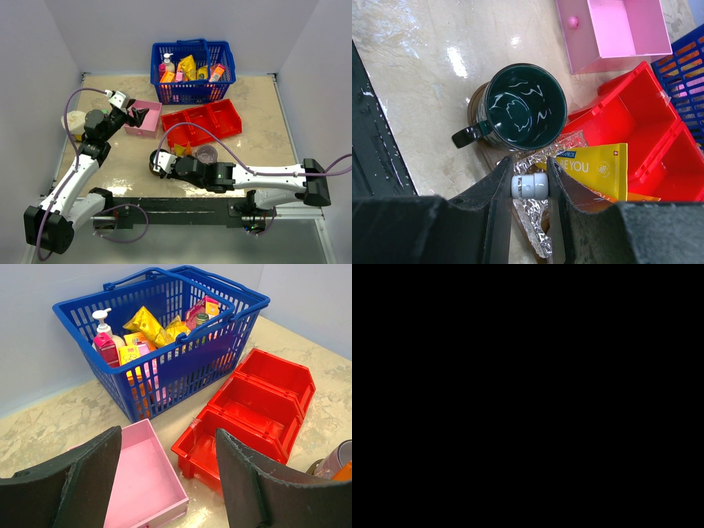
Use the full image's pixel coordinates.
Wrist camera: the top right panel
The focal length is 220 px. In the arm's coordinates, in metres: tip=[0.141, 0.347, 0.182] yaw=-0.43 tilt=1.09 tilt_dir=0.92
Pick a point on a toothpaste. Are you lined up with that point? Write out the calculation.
Toothpaste: pixel (588, 170)
Where the gripper would land, going straight down: (485, 167)
Offset right in the image ≈ 0.070 m
Offset up in the image ≈ -0.006 m
Image right, in the arm's axes = (cos(yaw), sin(yaw)) = (cos(-0.43), sin(-0.43)) = (0.909, -0.417)
Image up, in the arm's axes = (-sin(yaw), cos(yaw)) = (0.417, 0.909)
Move = offset right · image right + offset up · image up = 0.070 · (0.909, -0.417) + (-0.006) · (0.417, 0.909) = (0.061, -0.035) m
Target = tip + move = (0.141, 0.347) + (0.061, -0.035) = (0.202, 0.312) m
Distance to move = √(0.061² + (-0.035)²) = 0.070 m
Lined up (within 0.02 m)? 0.070 ≥ 0.02, so no
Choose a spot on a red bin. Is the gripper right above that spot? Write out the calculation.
Red bin: pixel (638, 121)
Where the gripper would land, going straight down: (485, 167)
Offset right in the image ≈ 0.284 m
Offset up in the image ≈ 0.088 m
Image right, in the arm's axes = (cos(yaw), sin(yaw)) = (cos(-0.43), sin(-0.43)) = (0.909, -0.417)
Image up, in the arm's axes = (-sin(yaw), cos(yaw)) = (0.417, 0.909)
Move = offset right · image right + offset up · image up = 0.284 · (0.909, -0.417) + 0.088 · (0.417, 0.909) = (0.295, -0.038) m
Target = tip + move = (0.141, 0.347) + (0.295, -0.038) = (0.436, 0.309) m
Distance to move = √(0.295² + (-0.038)²) = 0.297 m
Lined up (within 0.02 m)? 0.297 ≥ 0.02, so no
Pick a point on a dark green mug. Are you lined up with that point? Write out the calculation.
Dark green mug: pixel (525, 107)
Where the gripper would land, going straight down: (485, 167)
Offset right in the image ≈ 0.042 m
Offset up in the image ≈ 0.078 m
Image right, in the arm's axes = (cos(yaw), sin(yaw)) = (cos(-0.43), sin(-0.43)) = (0.909, -0.417)
Image up, in the arm's axes = (-sin(yaw), cos(yaw)) = (0.417, 0.909)
Move = offset right · image right + offset up · image up = 0.042 · (0.909, -0.417) + 0.078 · (0.417, 0.909) = (0.071, 0.053) m
Target = tip + move = (0.141, 0.347) + (0.071, 0.053) = (0.212, 0.400) m
Distance to move = √(0.071² + 0.053²) = 0.089 m
Lined up (within 0.02 m)? 0.089 ≥ 0.02, so no
